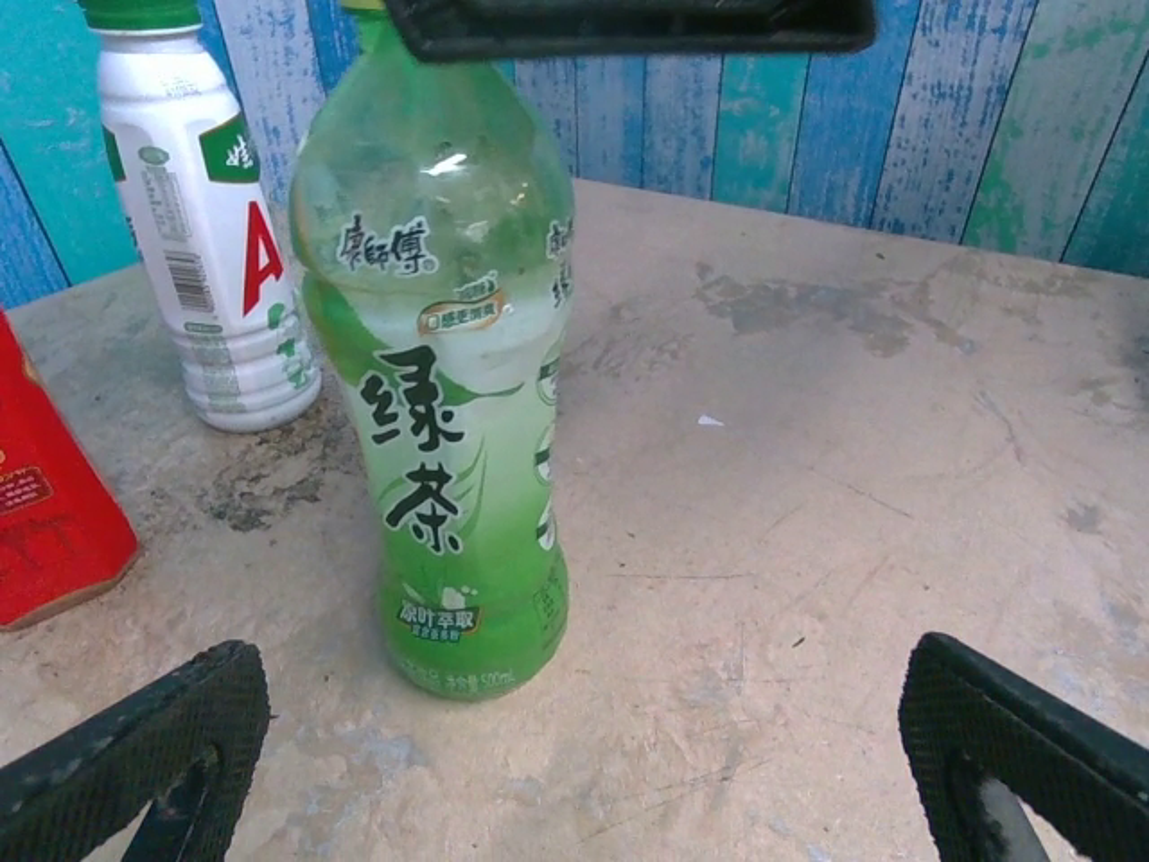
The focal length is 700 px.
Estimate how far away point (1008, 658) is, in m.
0.253
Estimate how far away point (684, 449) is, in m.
0.354
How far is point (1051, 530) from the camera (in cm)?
30.6
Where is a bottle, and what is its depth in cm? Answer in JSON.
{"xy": [182, 153], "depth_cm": 28.3}
